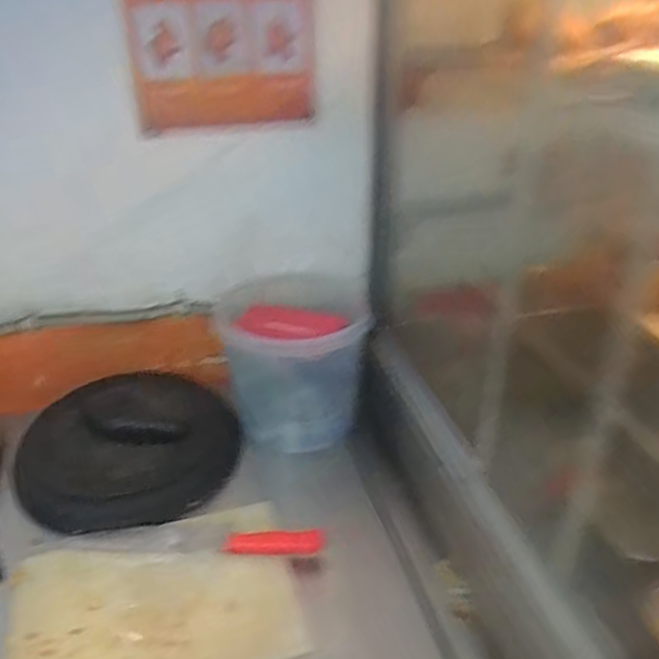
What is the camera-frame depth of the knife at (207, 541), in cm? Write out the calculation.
Edges: (62, 541), (325, 541)
Real span parallel to the image plane ≈ 37.0 cm
Apparent span = 325 - 62 = 263 px
Focal length ≈ 640 px
Depth = focal length * real span / apparent span = 640 * 37.0 / 263 = 90.0 cm
